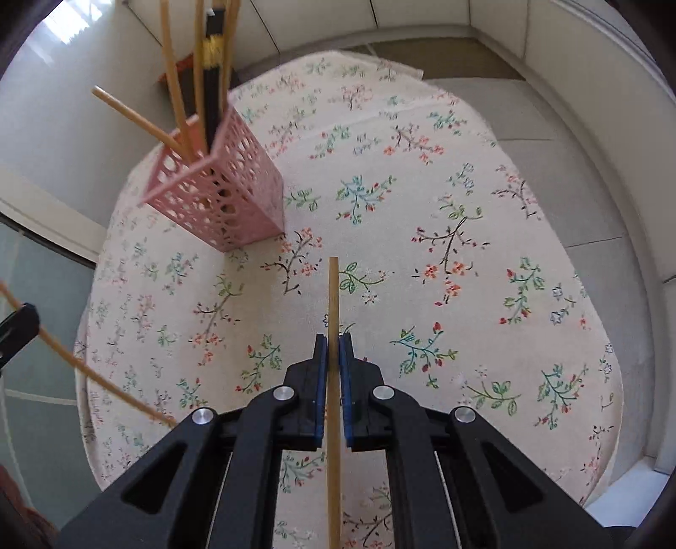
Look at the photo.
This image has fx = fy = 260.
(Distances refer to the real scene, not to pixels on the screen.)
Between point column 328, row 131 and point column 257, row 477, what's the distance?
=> The segment joining point column 328, row 131 and point column 257, row 477 has a length of 28.2 centimetres.
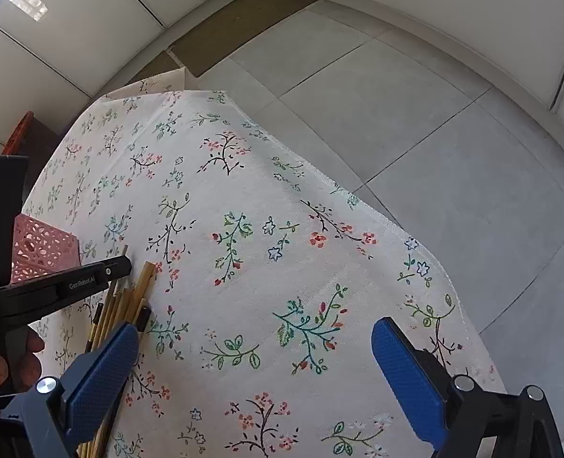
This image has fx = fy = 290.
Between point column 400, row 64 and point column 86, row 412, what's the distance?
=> The segment joining point column 400, row 64 and point column 86, row 412 has a length of 69.7 centimetres.
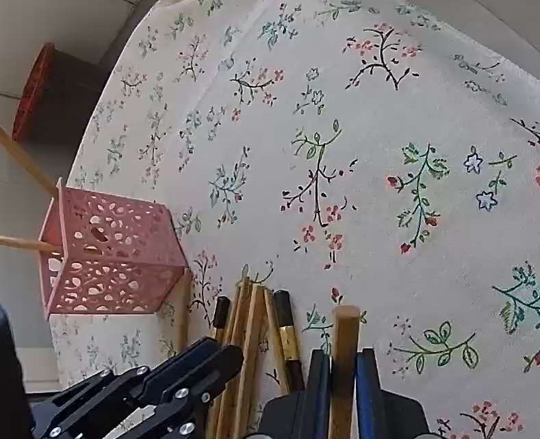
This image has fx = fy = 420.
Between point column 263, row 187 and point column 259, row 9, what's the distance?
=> The segment joining point column 263, row 187 and point column 259, row 9 has a length of 16.0 centimetres.
